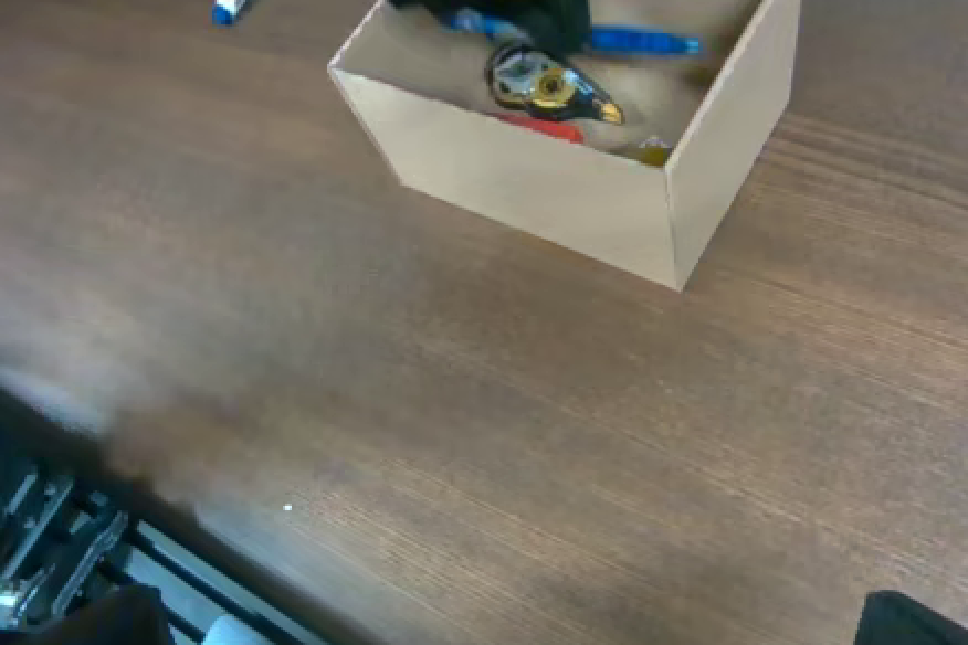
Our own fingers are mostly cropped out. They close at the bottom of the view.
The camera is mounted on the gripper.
Is the box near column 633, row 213 positioned less than 400mm from the arm's fingertips? -> Yes.
